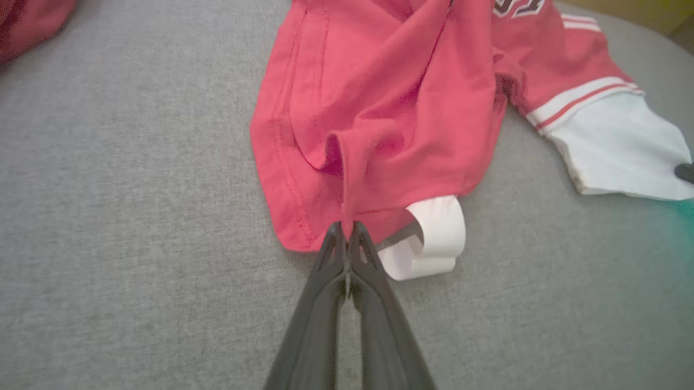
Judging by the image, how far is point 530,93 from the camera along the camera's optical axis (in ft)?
0.588

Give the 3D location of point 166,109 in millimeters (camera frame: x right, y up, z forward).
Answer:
(-97, 52, 140)

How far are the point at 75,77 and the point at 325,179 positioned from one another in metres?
0.154

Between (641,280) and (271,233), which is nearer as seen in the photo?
(271,233)

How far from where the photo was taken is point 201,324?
4.13 inches

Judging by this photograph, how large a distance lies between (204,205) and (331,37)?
0.458ft

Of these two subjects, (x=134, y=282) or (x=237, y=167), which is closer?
(x=134, y=282)

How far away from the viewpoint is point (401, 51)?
0.149 metres

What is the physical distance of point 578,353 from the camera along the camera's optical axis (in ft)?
0.435

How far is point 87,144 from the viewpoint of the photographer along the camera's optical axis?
0.409ft

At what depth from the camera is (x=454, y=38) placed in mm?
159

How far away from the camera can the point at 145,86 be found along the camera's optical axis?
5.67 inches

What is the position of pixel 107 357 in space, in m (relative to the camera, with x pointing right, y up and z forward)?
(-0.090, -0.057, 0.095)

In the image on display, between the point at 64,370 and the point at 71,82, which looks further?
the point at 71,82

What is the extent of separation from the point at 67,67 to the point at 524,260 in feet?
0.920

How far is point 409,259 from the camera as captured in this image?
0.377ft

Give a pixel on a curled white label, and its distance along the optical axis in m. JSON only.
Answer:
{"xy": [433, 238], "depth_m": 0.110}

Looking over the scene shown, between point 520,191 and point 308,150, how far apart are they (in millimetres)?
128
